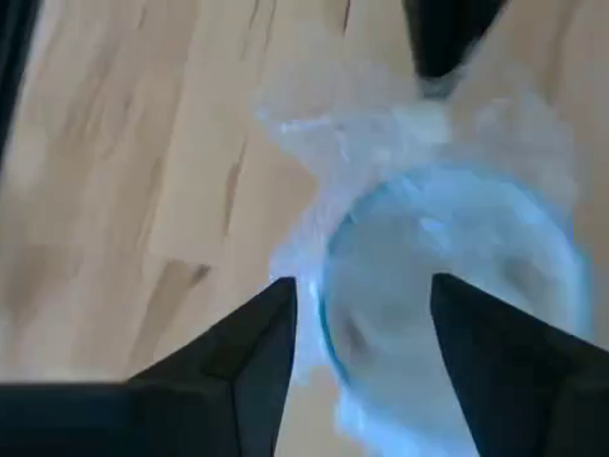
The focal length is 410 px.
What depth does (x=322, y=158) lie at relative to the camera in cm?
25.5

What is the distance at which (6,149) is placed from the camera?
27.1 centimetres

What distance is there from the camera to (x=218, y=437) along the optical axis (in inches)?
2.03

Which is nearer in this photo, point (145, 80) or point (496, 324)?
point (496, 324)

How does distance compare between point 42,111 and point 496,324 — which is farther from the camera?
point 42,111

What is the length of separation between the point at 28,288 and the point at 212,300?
11.6 centimetres

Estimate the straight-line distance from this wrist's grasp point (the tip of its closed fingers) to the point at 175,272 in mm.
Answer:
177

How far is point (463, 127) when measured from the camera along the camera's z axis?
9.81 inches

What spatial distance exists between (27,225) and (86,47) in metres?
0.12

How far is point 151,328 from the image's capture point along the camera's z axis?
0.26 meters

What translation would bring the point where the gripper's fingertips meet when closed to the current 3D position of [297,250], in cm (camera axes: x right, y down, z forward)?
(-2.1, -0.5, 14.3)

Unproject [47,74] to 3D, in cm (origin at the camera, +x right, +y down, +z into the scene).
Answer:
(-16.5, -9.9, 27.3)

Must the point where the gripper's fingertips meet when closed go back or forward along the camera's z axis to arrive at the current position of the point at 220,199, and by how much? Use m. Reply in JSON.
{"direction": "forward", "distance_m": 0.150}

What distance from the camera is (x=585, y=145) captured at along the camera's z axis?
0.24 metres

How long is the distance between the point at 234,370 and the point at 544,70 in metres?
0.27

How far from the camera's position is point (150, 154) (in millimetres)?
264

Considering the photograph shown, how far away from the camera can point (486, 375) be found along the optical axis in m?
0.07

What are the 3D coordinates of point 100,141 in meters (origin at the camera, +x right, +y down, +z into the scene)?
(-0.128, -0.055, 0.267)

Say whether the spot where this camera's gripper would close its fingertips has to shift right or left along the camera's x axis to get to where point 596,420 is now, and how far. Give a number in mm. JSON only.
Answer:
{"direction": "right", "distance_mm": 19}

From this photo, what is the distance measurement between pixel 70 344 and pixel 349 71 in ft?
0.79

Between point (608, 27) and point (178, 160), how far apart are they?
283 millimetres

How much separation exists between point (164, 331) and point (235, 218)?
0.08m

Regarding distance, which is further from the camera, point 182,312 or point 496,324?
point 182,312

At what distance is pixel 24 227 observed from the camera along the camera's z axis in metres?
0.27

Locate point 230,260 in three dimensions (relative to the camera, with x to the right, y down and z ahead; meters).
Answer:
(-0.045, 0.020, 0.255)
